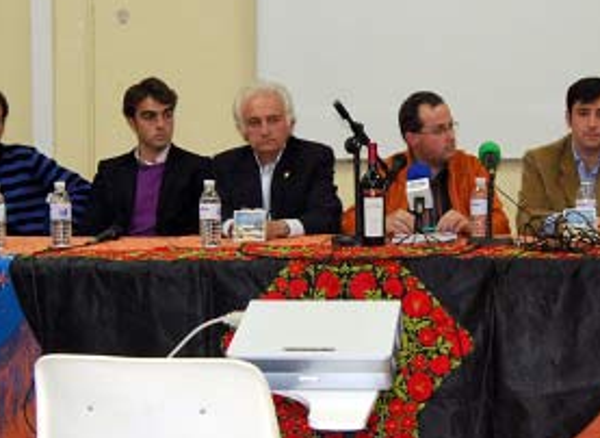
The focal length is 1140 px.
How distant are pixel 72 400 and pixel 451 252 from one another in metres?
1.45

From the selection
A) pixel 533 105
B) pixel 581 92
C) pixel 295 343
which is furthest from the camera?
pixel 533 105

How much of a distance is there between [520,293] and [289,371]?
1.18 metres

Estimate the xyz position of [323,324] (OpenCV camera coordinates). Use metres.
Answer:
(0.04, 0.16, 1.72)

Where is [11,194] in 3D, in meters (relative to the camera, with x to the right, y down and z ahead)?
(-0.96, -0.08, 3.92)

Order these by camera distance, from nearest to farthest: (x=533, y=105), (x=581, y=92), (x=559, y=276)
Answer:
(x=559, y=276), (x=581, y=92), (x=533, y=105)

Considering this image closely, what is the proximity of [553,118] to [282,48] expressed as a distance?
3.76 feet

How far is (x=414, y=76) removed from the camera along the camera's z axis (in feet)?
15.2

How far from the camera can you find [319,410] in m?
1.56

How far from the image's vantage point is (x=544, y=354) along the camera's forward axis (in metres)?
2.63

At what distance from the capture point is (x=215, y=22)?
482cm

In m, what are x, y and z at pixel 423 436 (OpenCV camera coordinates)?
(0.29, 0.52, 2.67)

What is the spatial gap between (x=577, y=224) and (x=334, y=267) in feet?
2.17

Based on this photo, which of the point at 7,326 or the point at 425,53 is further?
the point at 425,53

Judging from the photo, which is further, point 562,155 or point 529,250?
point 562,155

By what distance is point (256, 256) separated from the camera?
9.08ft

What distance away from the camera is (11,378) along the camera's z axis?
2.84 m

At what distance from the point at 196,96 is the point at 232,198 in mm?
1262

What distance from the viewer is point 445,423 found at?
2668 mm

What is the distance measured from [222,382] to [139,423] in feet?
0.42

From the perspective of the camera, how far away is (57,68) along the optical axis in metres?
4.94

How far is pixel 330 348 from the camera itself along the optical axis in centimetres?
161

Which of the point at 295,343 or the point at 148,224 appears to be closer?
the point at 295,343
